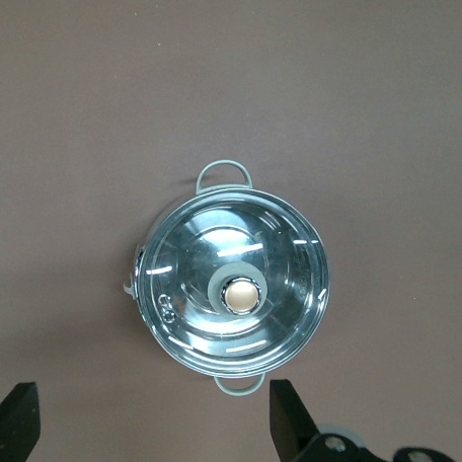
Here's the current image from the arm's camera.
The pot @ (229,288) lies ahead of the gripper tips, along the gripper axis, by 11.0 inches.
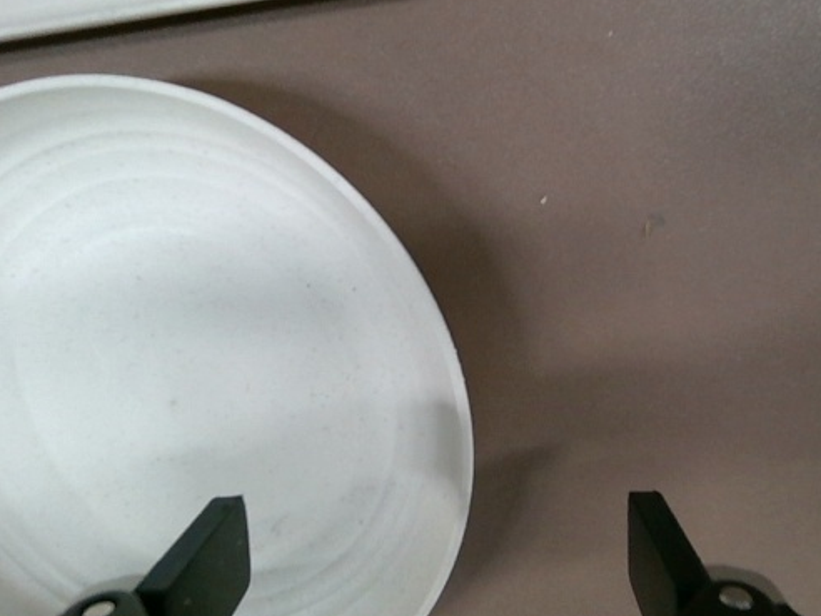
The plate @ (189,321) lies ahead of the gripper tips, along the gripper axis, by 1.6 inches.
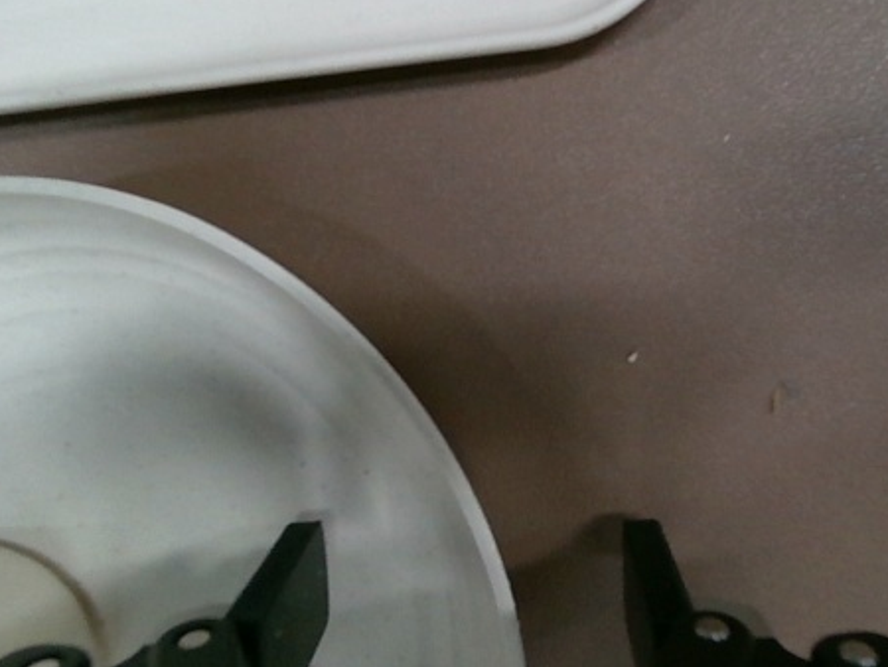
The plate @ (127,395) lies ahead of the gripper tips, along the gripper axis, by 0.2 inches.
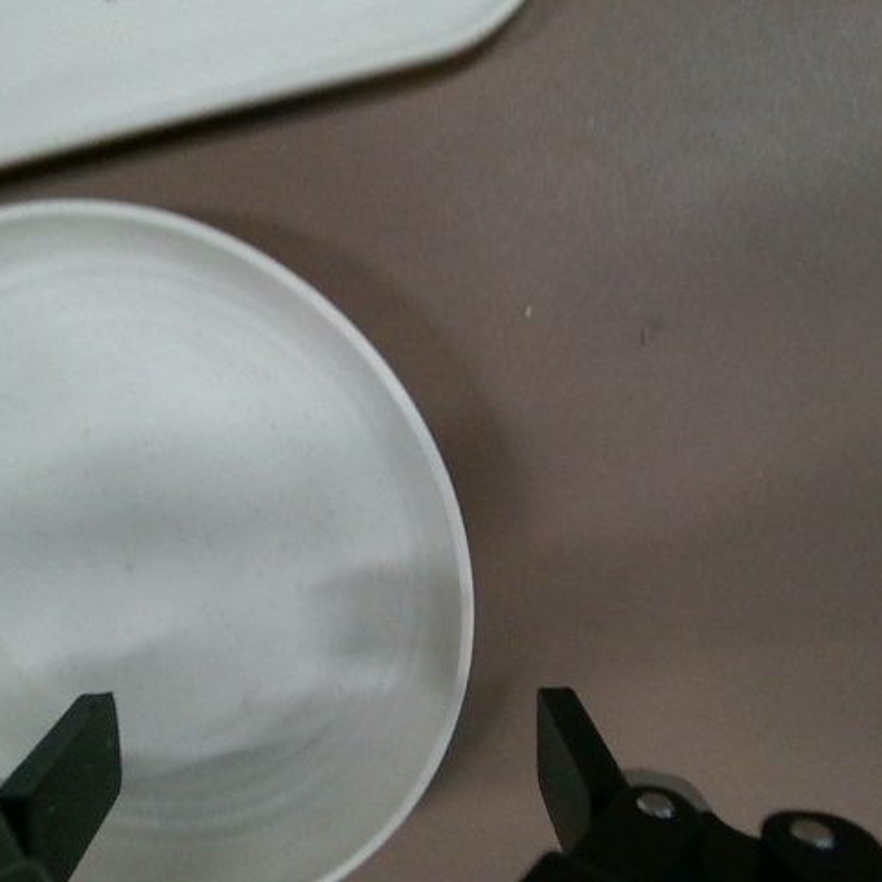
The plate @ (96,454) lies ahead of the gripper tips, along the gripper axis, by 1.8 inches.
